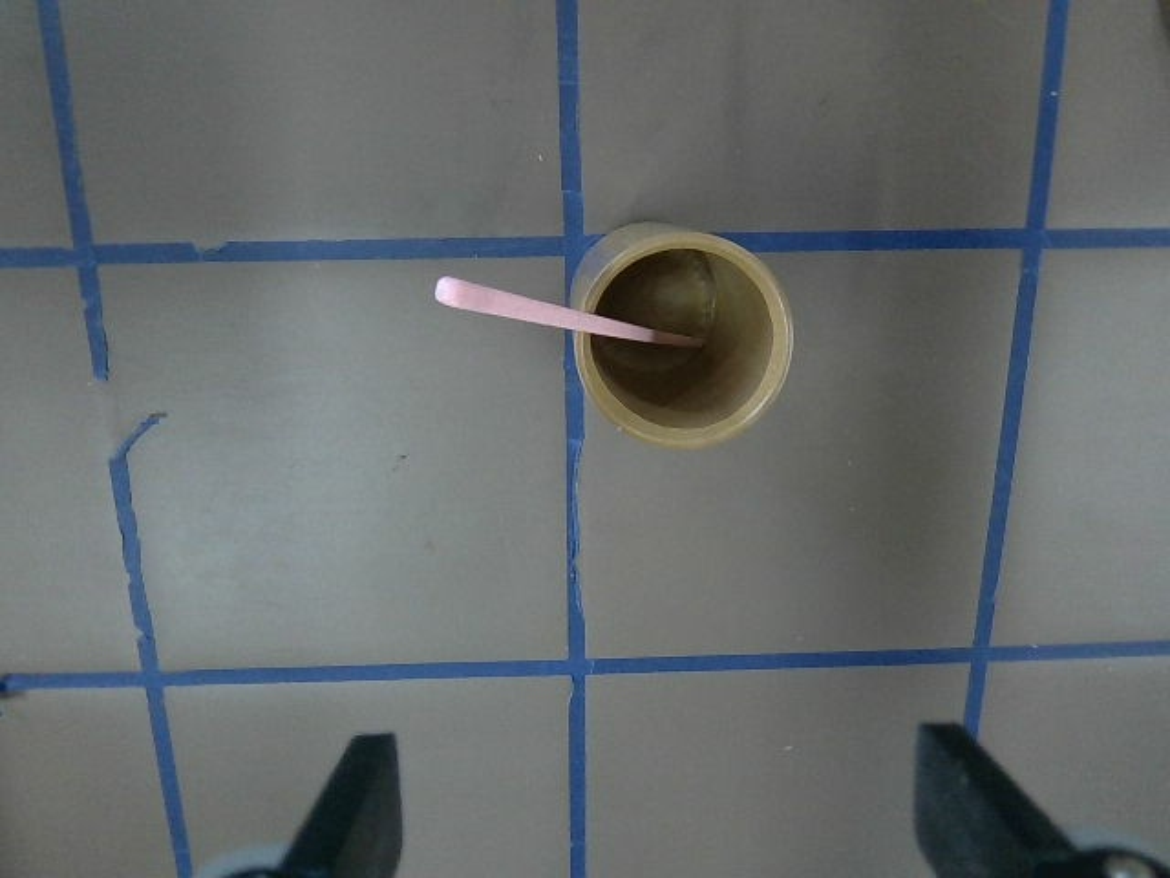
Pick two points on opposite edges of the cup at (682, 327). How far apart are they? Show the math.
Real size ≈ 8.1 cm
Endpoints: (682, 229), (682, 447)
Size in pixels = 447 - 229 = 218 px
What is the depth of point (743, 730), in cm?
50.6
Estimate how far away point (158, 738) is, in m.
0.497
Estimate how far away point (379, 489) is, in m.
0.459
